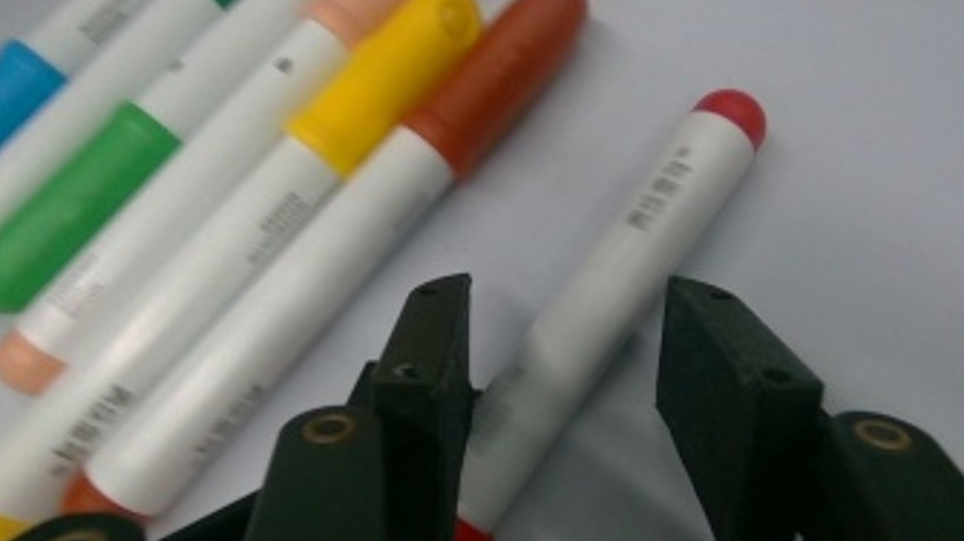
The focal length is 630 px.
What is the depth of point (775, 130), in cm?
12.8
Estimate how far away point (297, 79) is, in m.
0.13
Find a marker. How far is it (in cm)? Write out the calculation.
Position in the image: (530, 401)
Edges: (530, 330), (597, 375)
Size in the image = √((597 - 530)² + (375 - 330)²) = 81 px
Actual size ≈ 1.4 cm
Distance = focal length × actual size / size in the image = 630 × 1.4 / 81 = 10.9 cm
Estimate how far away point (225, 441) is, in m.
0.11
